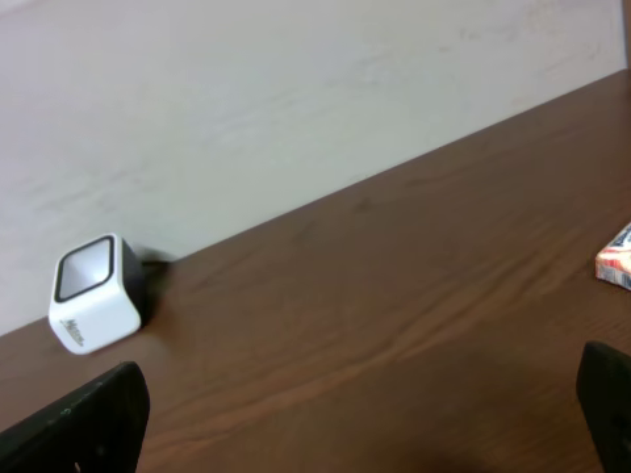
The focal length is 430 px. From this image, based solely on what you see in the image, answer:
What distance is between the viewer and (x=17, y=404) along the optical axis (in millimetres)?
466

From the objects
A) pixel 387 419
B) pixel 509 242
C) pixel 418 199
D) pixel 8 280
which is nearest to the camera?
pixel 387 419

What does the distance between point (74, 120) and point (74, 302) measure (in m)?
0.23

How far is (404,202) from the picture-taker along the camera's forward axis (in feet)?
1.72

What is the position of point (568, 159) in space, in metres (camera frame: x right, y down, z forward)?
(0.290, -0.088, 0.463)

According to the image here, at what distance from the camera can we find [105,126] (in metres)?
0.56

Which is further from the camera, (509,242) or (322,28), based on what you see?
(322,28)

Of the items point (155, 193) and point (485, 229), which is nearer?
point (485, 229)

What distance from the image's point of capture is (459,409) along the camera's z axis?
0.870 feet

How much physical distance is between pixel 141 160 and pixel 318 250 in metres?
0.27

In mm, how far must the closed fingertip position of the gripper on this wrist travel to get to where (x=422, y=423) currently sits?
202

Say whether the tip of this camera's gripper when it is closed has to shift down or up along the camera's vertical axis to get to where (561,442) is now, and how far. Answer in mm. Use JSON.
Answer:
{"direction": "down", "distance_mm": 79}

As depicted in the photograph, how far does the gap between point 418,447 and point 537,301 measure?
14.5cm

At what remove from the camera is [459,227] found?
1.423 ft

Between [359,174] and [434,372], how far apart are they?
381 mm

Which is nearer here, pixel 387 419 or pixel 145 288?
pixel 387 419

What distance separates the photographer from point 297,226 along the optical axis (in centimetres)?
58.0

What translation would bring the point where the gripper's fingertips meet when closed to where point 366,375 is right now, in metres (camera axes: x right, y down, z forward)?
(0.031, 0.070, 0.224)

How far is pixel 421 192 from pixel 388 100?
0.483 feet

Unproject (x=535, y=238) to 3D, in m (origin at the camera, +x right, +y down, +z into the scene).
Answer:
(0.201, 0.002, 0.373)

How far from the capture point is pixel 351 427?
28.6 cm

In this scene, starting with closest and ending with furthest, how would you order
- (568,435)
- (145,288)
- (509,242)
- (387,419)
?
1. (568,435)
2. (387,419)
3. (509,242)
4. (145,288)

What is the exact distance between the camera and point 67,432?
7.4 centimetres

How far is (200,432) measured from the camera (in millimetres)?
335

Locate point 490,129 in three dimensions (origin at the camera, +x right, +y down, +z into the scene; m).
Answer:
(0.264, -0.161, 0.617)

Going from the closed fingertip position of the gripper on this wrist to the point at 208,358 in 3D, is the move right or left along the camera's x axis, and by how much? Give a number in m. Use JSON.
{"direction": "left", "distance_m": 0.107}

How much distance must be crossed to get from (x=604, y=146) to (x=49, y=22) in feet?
2.13
